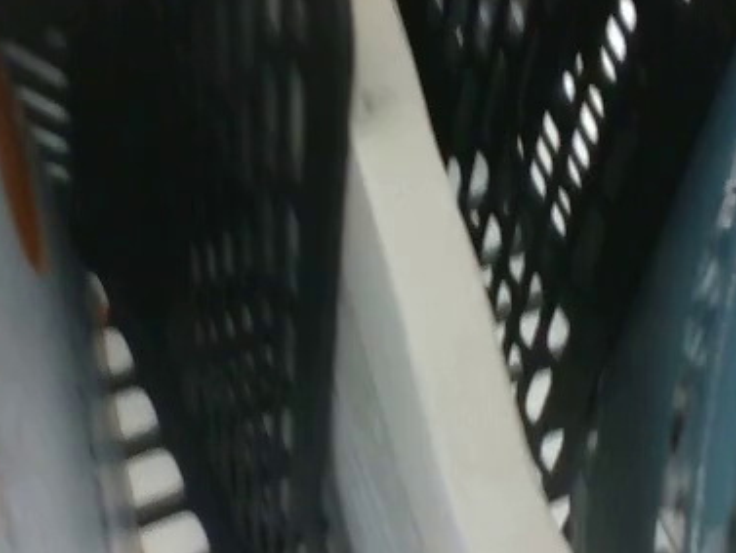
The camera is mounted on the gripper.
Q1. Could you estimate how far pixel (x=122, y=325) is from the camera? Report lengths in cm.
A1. Looks like 42.6 cm.

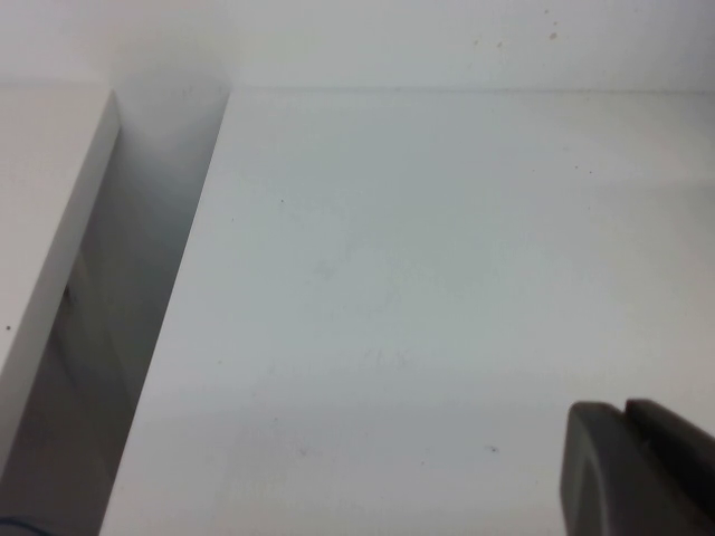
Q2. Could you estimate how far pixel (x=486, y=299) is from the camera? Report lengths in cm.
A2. Looks like 39.9 cm.

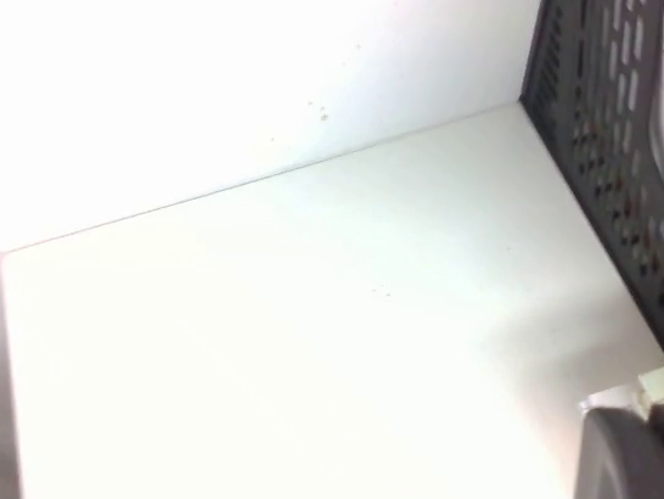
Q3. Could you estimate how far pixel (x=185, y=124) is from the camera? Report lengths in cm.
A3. Looks like 55.9 cm.

